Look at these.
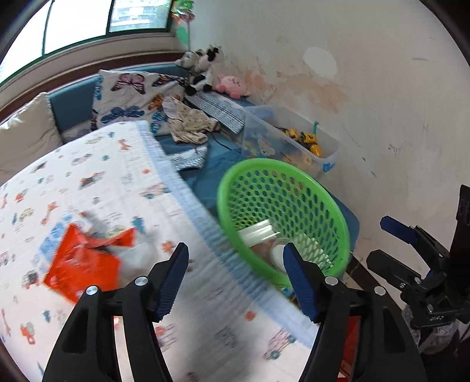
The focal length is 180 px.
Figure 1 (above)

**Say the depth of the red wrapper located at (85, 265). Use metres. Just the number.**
0.117

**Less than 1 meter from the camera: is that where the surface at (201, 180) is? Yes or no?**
Yes.

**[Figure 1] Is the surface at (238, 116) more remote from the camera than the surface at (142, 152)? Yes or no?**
Yes.

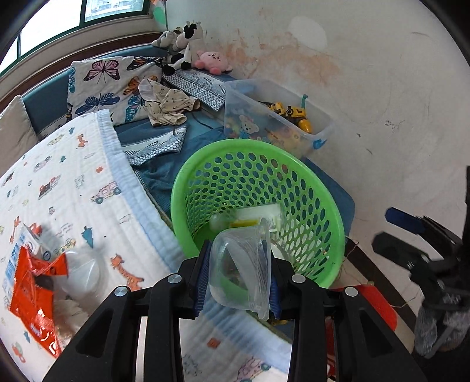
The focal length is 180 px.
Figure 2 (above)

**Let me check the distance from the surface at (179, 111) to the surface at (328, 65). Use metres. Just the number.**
0.754

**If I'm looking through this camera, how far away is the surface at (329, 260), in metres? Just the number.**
0.238

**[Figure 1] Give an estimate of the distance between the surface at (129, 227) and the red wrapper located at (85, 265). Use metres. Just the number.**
0.112

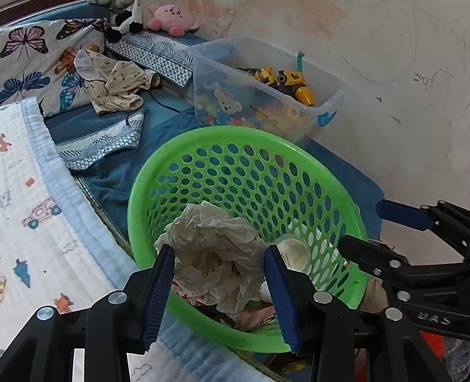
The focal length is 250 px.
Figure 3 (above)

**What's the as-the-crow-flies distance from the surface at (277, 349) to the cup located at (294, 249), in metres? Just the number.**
0.189

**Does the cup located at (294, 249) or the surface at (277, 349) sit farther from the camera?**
cup located at (294, 249)

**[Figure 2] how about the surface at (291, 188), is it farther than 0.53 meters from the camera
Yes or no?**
No.

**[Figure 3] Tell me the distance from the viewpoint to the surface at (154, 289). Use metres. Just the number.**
0.082

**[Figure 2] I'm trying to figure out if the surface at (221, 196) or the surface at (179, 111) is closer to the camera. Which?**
surface at (221, 196)

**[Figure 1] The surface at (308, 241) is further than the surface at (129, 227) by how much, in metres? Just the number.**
0.184

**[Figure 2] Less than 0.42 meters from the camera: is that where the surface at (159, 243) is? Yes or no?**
Yes.

